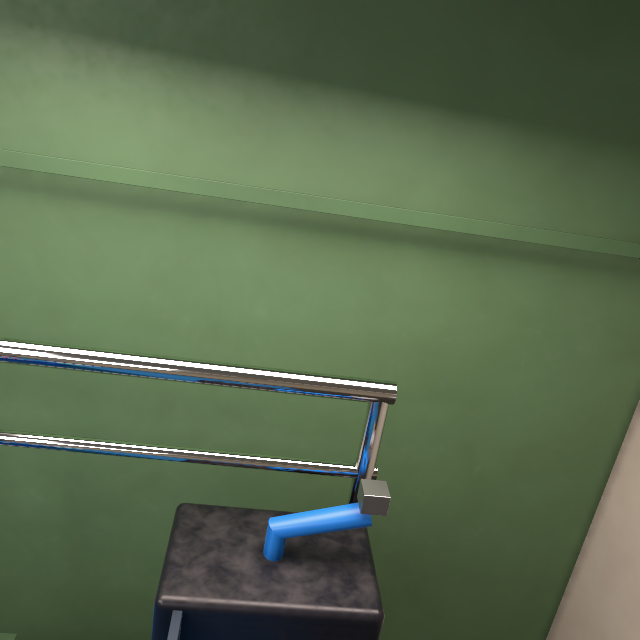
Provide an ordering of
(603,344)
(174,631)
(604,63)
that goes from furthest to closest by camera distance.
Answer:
(603,344) → (604,63) → (174,631)

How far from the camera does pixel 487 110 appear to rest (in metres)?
1.574

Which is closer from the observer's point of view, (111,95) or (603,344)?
(111,95)

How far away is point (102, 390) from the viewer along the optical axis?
5.886 ft

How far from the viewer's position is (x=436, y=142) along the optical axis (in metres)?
1.595

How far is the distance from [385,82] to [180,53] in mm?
508

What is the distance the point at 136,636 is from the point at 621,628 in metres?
1.610

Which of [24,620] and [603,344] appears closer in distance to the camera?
[603,344]

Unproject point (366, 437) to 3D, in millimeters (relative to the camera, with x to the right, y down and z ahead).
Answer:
(108, 274, 1423)

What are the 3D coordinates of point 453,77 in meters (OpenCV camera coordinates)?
(0.337, -0.612, 1.539)

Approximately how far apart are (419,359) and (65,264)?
1037 millimetres

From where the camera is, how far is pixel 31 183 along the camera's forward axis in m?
1.566

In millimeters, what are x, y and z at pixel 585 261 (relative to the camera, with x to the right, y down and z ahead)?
(760, -167, 1745)

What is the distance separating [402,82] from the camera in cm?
153.6

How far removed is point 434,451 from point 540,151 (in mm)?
954

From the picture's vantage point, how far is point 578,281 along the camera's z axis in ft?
5.795

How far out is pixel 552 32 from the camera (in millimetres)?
1516

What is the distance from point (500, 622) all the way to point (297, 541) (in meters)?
1.234

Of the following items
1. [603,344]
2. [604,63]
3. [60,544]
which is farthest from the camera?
[60,544]

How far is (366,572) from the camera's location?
1.376m

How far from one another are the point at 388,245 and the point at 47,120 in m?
0.930

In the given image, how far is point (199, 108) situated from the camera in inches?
60.11
